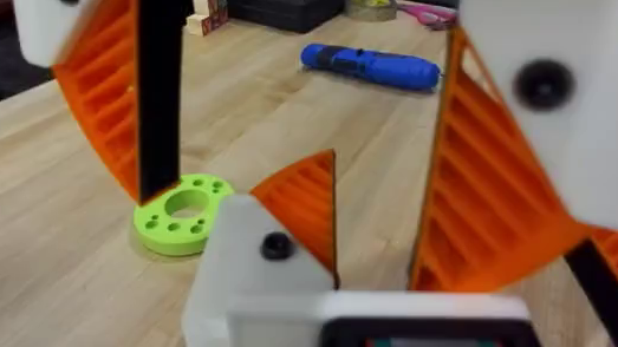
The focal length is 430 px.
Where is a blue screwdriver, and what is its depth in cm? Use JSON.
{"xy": [404, 71], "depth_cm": 59.3}
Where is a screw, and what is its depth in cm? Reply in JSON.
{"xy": [278, 247], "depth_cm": 10.6}
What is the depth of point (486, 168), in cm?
12.0
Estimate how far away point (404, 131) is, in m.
0.53
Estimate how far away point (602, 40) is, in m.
0.09
